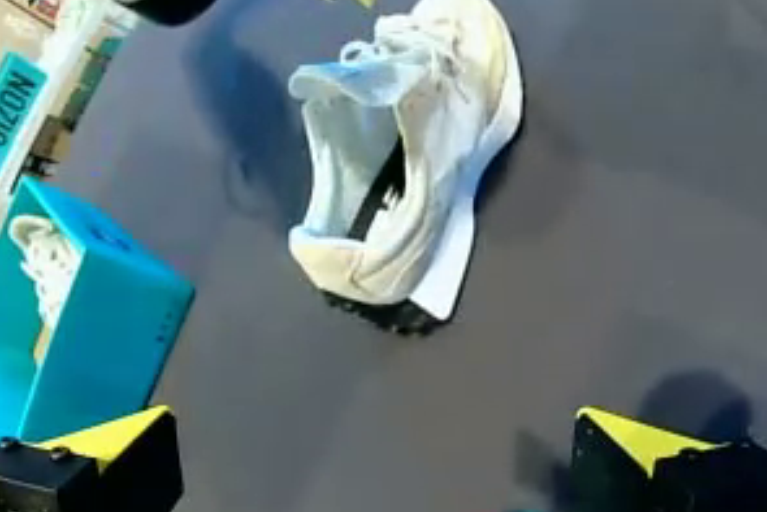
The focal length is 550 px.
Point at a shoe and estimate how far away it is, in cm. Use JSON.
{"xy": [425, 94], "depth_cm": 34.6}
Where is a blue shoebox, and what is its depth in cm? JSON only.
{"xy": [126, 307], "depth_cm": 51.1}
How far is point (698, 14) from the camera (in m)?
0.357
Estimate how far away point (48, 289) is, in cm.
59.0
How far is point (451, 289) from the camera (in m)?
0.385
